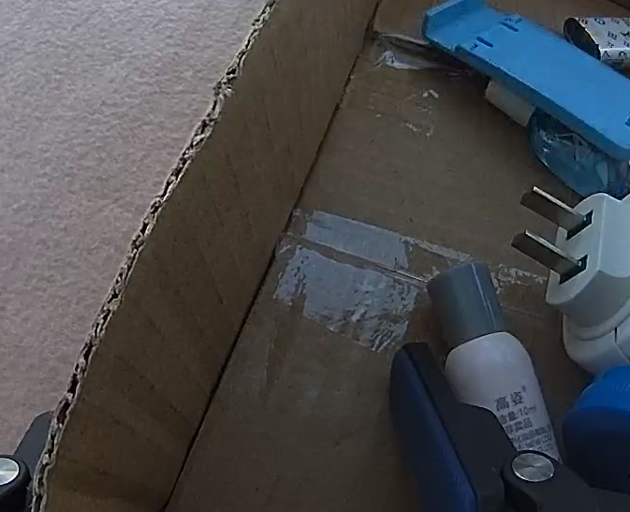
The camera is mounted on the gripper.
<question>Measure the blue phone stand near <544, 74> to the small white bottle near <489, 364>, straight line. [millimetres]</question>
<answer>94</answer>
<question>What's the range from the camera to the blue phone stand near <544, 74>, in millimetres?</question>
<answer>159</answer>
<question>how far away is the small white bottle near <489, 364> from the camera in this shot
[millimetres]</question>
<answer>115</answer>
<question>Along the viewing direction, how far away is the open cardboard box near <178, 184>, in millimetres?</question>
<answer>84</answer>
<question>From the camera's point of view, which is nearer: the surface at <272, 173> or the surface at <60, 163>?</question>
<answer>surface at <272, 173></answer>
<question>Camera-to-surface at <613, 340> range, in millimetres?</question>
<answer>111</answer>
